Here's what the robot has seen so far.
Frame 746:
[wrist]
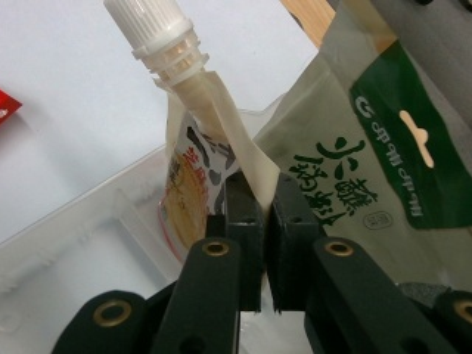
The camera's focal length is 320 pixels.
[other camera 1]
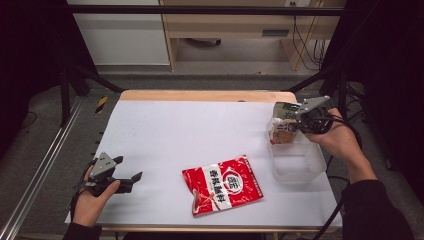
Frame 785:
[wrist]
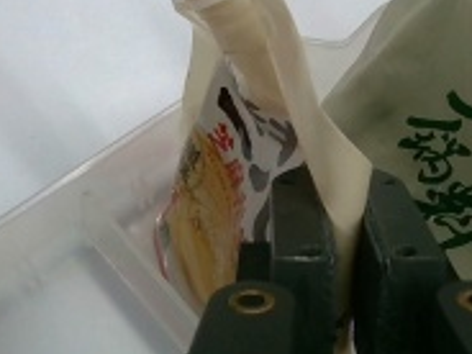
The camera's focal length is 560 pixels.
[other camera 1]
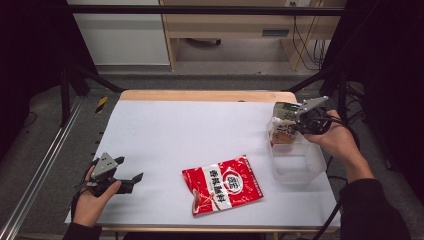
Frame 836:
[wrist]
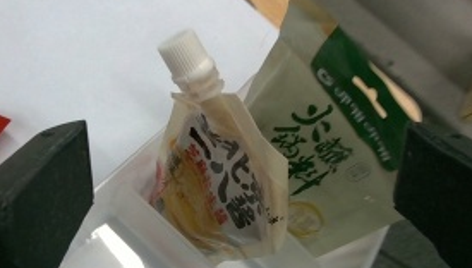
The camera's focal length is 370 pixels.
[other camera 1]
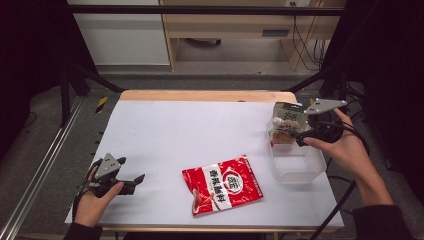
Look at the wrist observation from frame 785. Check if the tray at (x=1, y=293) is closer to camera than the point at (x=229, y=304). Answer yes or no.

no

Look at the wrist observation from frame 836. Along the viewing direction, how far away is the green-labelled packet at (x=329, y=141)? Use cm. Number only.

23.0

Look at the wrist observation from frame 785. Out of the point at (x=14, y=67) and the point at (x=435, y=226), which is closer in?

point at (x=435, y=226)

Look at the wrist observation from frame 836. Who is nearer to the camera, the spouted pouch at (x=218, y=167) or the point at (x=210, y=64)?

point at (x=210, y=64)

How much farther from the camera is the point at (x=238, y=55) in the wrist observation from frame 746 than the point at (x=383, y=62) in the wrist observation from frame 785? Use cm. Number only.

12.6

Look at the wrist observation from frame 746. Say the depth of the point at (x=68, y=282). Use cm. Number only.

20.3

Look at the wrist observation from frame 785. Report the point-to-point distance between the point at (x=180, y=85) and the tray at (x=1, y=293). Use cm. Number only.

11.1

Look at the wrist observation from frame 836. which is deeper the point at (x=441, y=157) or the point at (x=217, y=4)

point at (x=217, y=4)

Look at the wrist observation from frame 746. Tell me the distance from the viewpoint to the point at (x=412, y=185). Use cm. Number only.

14.1

